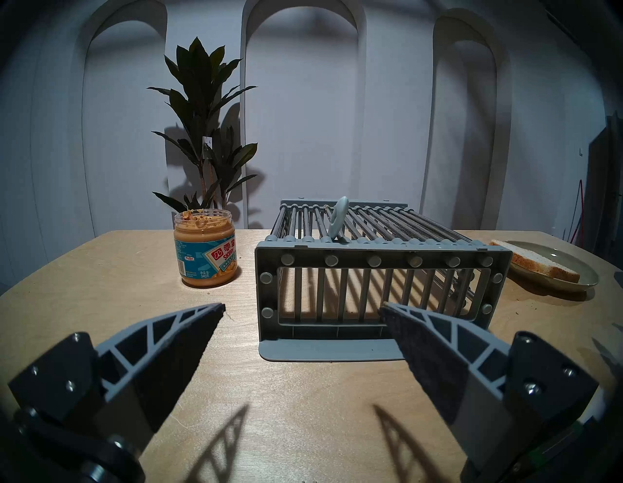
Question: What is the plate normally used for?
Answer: It is used for holding and serving food.

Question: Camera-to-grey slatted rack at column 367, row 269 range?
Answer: 0.195 m.

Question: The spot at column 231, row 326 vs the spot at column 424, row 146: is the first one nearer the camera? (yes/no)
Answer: Yes.

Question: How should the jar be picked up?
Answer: Grip it gently around its sides and keep it upright, since it is open at the top.

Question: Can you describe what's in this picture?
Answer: A wooden table holds an open jar of brown spread, a grey barred cage-like box and a plate with bread, with a leafy plant behind them and two gripper fingers in front.

